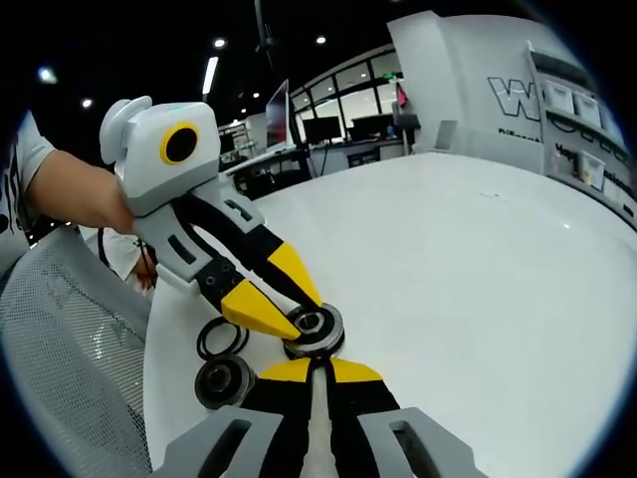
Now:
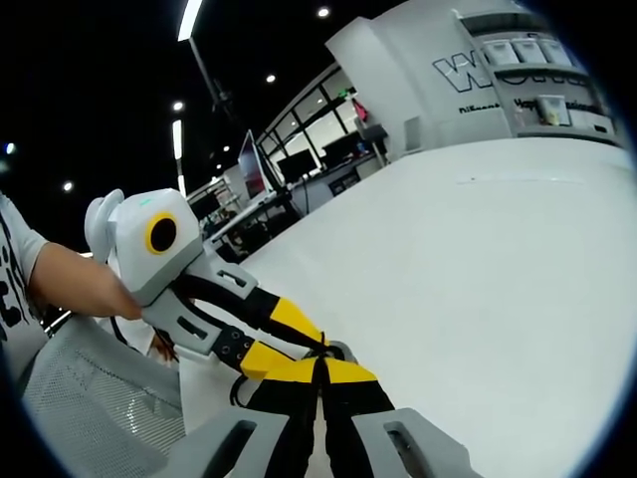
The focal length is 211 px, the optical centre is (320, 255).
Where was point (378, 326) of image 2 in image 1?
[377, 300]
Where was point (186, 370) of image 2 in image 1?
[160, 301]
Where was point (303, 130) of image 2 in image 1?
[337, 98]
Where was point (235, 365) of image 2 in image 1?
[215, 301]
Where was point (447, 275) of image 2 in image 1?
[455, 271]
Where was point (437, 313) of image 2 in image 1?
[439, 304]
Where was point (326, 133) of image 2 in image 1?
[360, 108]
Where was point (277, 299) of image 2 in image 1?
[280, 242]
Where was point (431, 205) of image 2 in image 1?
[451, 203]
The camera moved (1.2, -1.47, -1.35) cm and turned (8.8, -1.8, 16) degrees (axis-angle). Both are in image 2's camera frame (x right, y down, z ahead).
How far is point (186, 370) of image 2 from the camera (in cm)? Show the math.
Match in image 1: (160, 301)
Lens distortion: too large to triangulate
Estimated depth ≈ 21.9 cm
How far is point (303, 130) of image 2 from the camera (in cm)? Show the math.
Match in image 1: (337, 98)
Lens distortion: too large to triangulate
Estimated depth ≈ 376.4 cm
